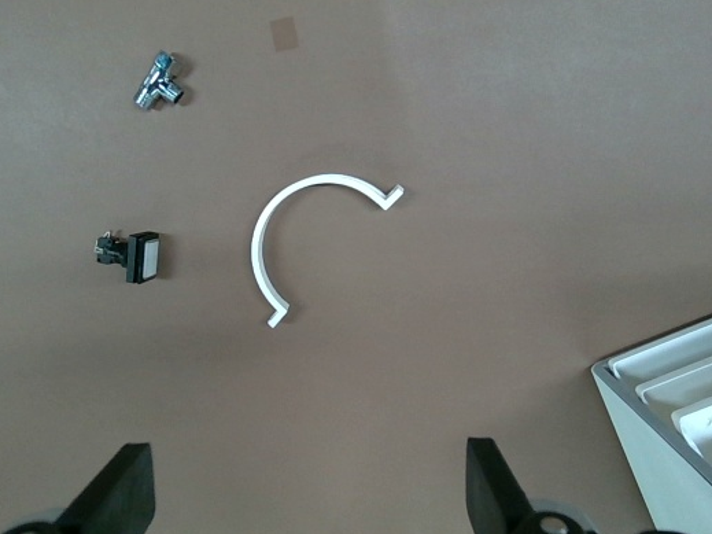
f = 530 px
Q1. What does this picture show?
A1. A shiny metal fitting, a small black part with a pale face and a curved white piece lie on a plain brownish surface, with dark gripper fingers at the bottom edge and part of a white container with compartments at the right.

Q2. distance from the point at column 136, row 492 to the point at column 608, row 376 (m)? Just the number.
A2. 0.530

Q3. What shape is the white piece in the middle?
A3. A curved arc, like a C

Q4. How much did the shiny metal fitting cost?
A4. Can't tell from the photo

